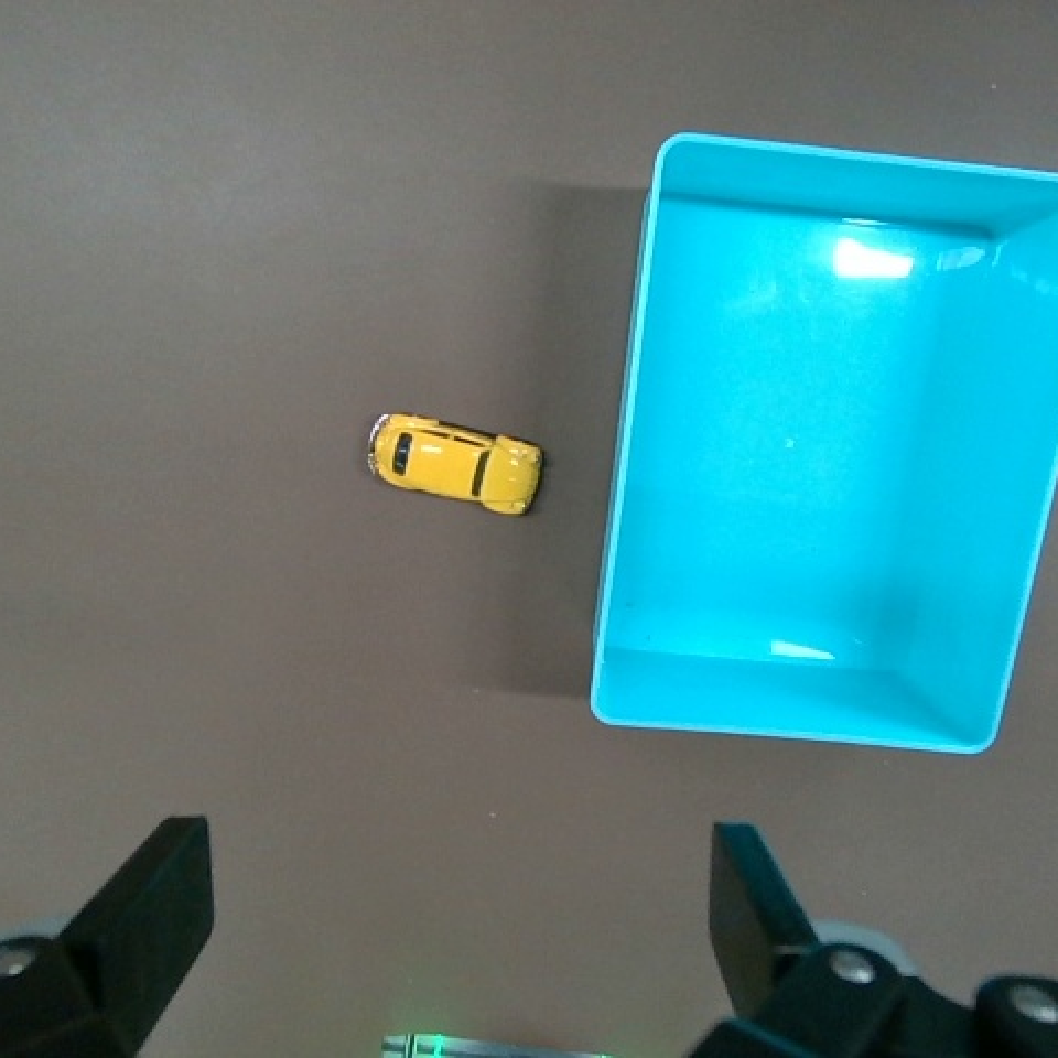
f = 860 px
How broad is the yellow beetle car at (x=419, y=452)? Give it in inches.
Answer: 1.7 in
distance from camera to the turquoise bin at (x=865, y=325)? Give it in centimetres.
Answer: 54.3 cm
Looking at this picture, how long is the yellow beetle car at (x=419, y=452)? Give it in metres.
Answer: 0.112 m
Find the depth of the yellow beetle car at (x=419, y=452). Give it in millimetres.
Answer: 531 mm
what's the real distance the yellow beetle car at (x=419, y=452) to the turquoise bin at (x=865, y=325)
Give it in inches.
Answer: 11.6 in
